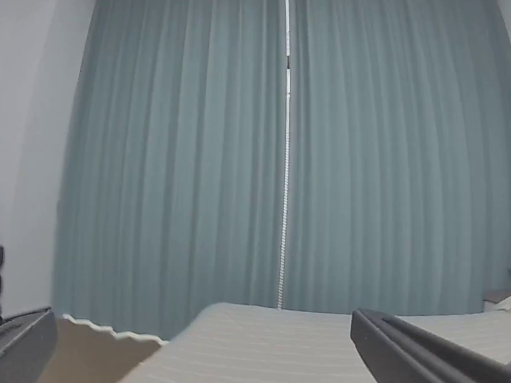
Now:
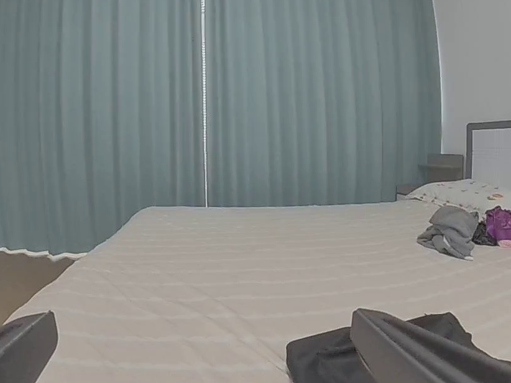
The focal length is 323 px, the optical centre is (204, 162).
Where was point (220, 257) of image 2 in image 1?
[292, 379]
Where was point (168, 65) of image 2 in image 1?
[251, 157]
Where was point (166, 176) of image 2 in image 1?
[242, 268]
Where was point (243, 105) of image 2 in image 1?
[326, 202]
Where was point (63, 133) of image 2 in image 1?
[142, 214]
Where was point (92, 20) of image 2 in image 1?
[179, 108]
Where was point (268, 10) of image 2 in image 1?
[353, 104]
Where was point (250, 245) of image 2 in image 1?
[324, 366]
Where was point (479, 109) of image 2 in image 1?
out of view
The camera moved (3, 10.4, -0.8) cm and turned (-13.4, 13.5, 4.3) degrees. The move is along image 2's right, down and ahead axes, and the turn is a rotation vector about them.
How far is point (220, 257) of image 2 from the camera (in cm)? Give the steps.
In image 1: (292, 379)
Lens distortion: too large to triangulate
Depth by eye ≈ 91.1 cm
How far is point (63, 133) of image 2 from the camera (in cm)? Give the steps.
In image 1: (142, 214)
Lens distortion: too large to triangulate
Depth by eye ≈ 199.3 cm
